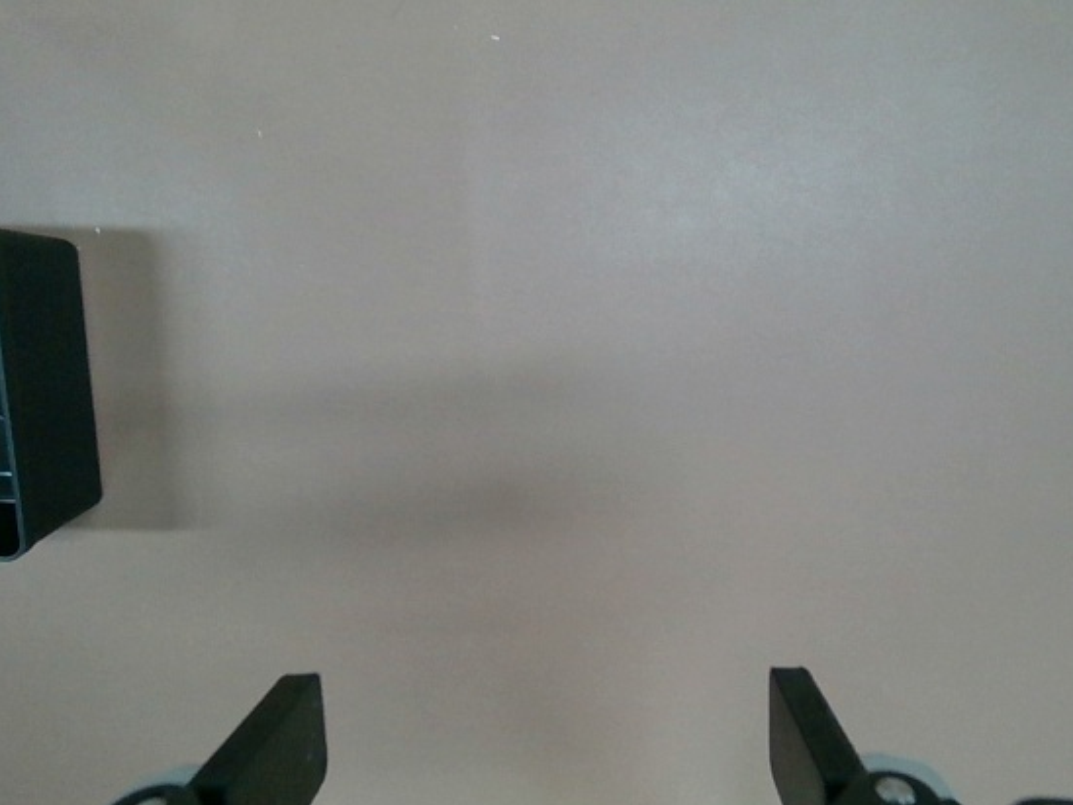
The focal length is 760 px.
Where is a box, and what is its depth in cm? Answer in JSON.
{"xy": [38, 386], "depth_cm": 55.5}
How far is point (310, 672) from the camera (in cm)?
67.0
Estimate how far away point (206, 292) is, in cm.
61.2
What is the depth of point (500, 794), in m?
0.688
